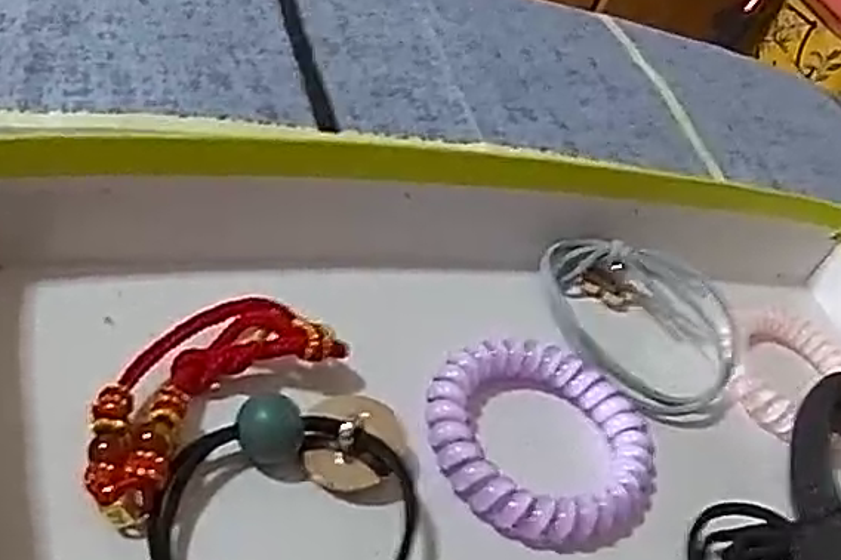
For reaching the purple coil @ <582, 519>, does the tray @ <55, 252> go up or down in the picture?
down

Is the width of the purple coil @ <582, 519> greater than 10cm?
no

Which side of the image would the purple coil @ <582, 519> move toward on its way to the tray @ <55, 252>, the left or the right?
left

